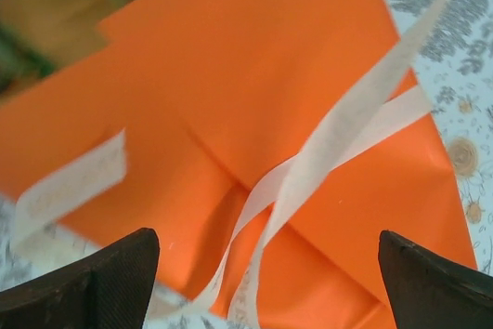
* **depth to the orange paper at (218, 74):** 27cm.
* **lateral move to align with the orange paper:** 4cm to the left.
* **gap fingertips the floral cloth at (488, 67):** 35cm.
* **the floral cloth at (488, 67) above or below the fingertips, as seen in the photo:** Above.
